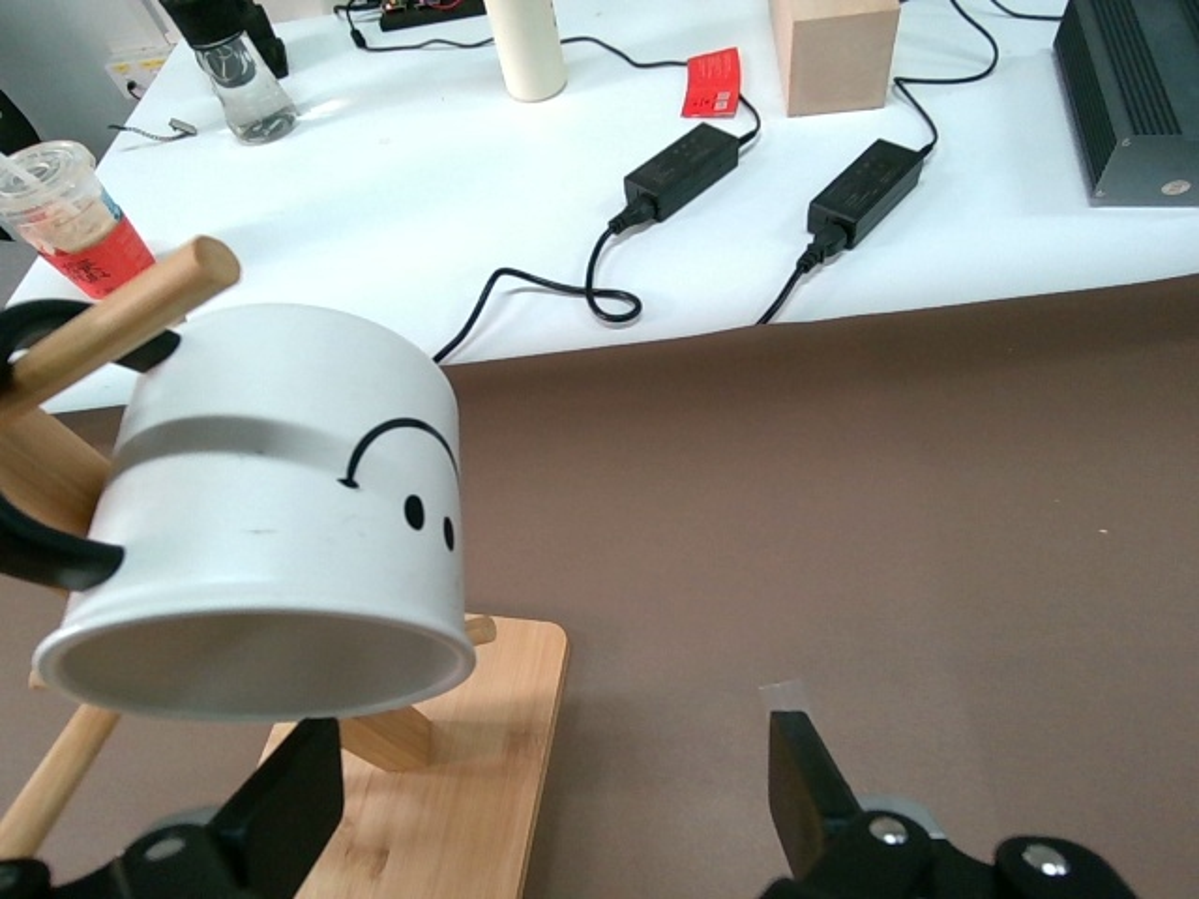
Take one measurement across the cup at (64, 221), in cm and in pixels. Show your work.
Physical span: about 7.5 cm
Opposite edges: (28, 243), (107, 196)
Span in pixels = sqrt((107 - 28)^2 + (243 - 196)^2) = 92 px
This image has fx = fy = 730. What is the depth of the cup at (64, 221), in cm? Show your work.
Depth = focal length * physical span / span in pixels = 730 * 7.5 / 92 = 59.5 cm
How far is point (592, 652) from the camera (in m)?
0.422
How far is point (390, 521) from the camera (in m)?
0.166
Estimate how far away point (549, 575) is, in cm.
45.4
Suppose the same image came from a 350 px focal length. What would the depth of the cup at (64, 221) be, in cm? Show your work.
Depth = focal length * physical span / span in pixels = 350 * 7.5 / 92 = 28.5 cm
